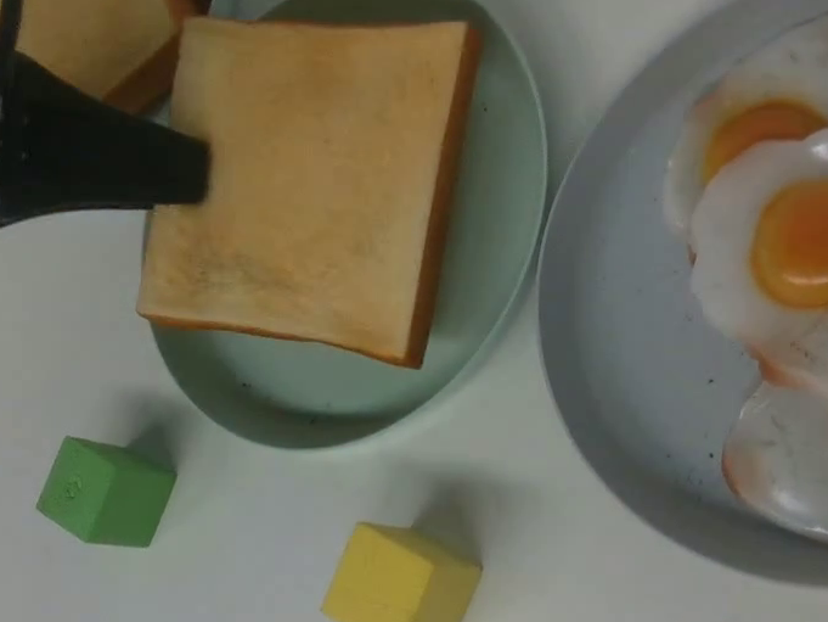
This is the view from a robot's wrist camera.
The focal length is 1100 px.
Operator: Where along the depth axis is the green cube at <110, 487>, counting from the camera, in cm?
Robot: 44.5 cm
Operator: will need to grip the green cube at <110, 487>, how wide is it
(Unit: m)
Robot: 0.049 m
